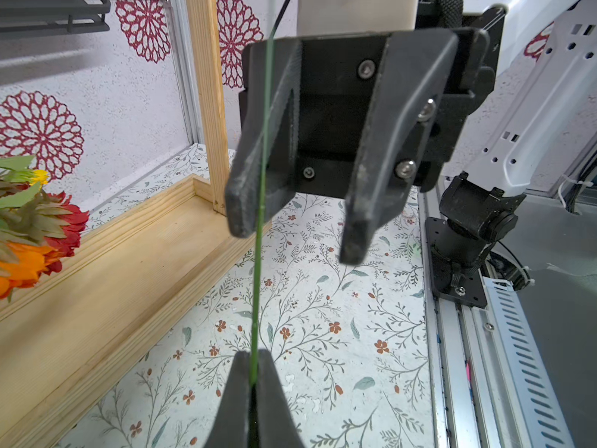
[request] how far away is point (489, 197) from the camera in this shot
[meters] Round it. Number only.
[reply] 0.41
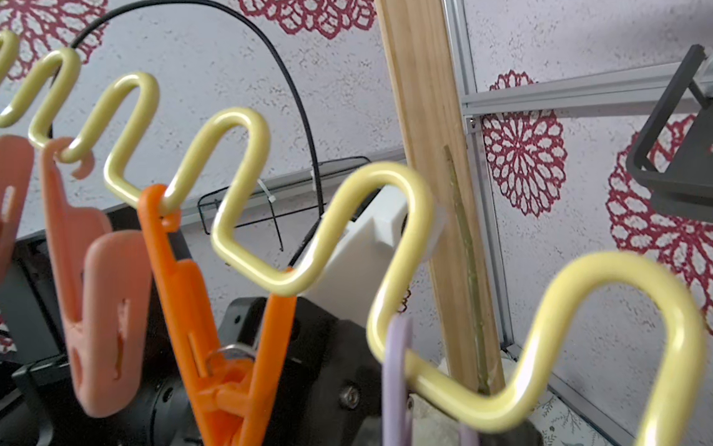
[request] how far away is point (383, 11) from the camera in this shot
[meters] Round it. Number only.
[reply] 0.30
